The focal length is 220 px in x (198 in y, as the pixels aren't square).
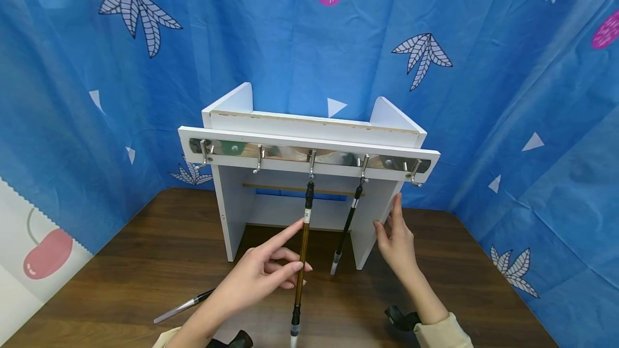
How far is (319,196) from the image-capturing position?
29.29 inches

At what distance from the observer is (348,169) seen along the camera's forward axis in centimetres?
35.2

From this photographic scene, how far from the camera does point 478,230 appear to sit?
670 millimetres

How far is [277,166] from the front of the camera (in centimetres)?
35.6

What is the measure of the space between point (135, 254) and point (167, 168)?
11.21 inches

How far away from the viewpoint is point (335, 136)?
0.320 m

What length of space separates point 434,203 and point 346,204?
32.0cm

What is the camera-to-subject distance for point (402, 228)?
0.397m

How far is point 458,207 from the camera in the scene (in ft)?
2.563

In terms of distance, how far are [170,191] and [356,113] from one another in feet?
2.103

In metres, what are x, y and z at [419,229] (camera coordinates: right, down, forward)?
(0.338, 0.189, 0.687)

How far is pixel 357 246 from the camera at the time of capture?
0.600 m

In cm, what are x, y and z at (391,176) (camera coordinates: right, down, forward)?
(13.8, 0.4, 37.9)

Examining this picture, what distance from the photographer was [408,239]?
0.396 meters

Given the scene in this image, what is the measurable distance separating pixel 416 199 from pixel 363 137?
1.756ft

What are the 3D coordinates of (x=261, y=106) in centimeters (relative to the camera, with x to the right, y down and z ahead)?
(-12.1, -18.7, 55.6)

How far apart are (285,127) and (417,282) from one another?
1.165 ft
